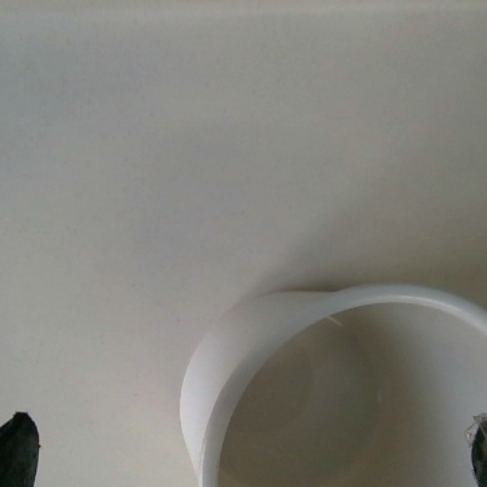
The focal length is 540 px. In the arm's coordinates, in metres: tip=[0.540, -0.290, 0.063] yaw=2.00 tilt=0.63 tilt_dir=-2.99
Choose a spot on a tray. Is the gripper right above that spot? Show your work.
Tray: pixel (90, 169)
Going straight down, the gripper lands at: (217, 421)
Gap right in the image ≈ -0.031 m
Gap up in the image ≈ 0.086 m
Image right, in the arm's axes = (cos(yaw), sin(yaw)) = (cos(2.00), sin(2.00)) = (-0.416, 0.909)
Image up, in the arm's axes = (-sin(yaw), cos(yaw)) = (-0.909, -0.416)
Move = gap right × image right + gap up × image up = -0.031 × (-0.416, 0.909) + 0.086 × (-0.909, -0.416) = (-0.065, -0.064) m
Target = tip + move = (0.540, -0.290) + (-0.065, -0.064) = (0.475, -0.354) m
Length of the move = √((-0.065)² + (-0.064)²) = 0.091 m
Lined up (within 0.02 m)? 0.091 ≥ 0.02, so no
